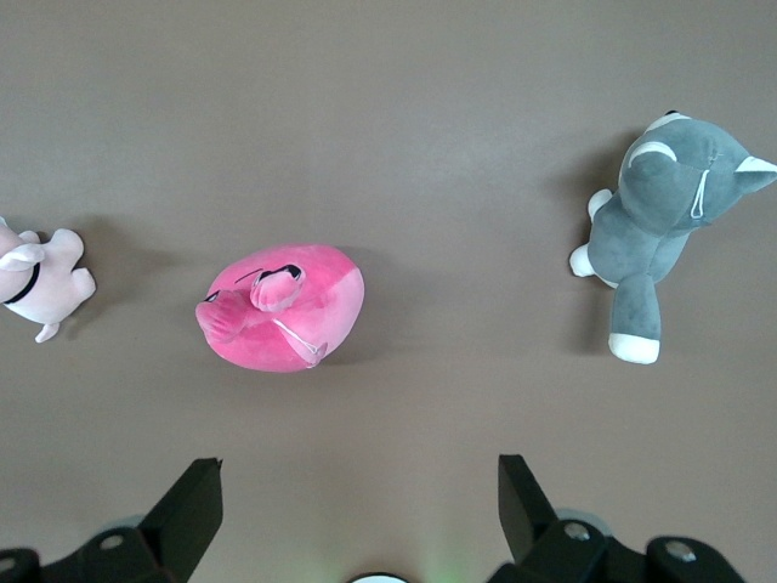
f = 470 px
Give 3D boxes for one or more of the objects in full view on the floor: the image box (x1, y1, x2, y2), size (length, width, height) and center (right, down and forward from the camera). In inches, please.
- pink plush toy: [195, 244, 364, 373], [5.9, 5.5, 7.9], [-4.3, 0.7, 20.9] in

